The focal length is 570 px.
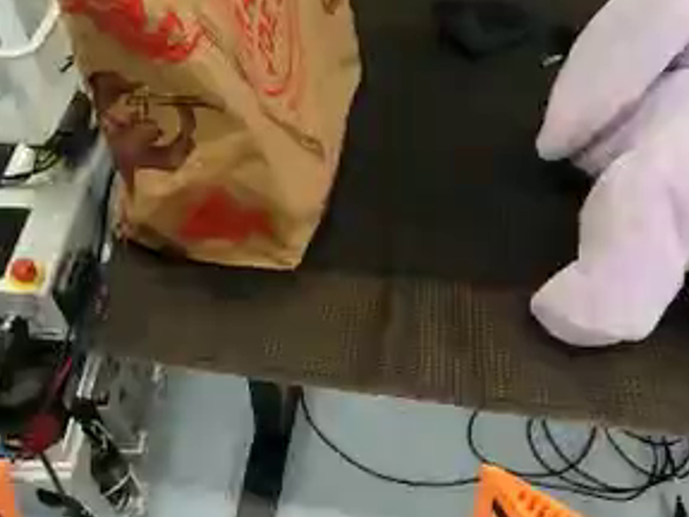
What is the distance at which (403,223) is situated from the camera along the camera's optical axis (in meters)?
0.55

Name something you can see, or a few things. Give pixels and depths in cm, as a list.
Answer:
- bag (221, 29): 38.2 cm
- bench (441, 204): 56.7 cm

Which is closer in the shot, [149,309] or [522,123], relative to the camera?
[149,309]

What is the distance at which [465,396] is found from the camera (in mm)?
432

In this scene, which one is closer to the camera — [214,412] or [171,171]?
[171,171]

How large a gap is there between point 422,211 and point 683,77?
0.20 meters

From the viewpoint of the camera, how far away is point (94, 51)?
1.118ft

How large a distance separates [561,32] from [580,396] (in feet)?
1.62

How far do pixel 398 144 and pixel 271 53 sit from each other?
0.631 feet

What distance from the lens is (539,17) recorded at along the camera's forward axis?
80.0cm

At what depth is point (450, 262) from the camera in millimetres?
521

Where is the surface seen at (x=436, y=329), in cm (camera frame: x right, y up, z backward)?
(7.2, -5.8, -47.2)

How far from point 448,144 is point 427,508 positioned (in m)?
0.65

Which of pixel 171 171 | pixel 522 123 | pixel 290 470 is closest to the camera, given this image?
pixel 171 171

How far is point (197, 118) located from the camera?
1.251 feet

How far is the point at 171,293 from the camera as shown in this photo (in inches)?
18.88

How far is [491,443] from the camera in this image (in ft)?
3.50

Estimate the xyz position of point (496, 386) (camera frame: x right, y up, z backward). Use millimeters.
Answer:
(112, -96, -439)
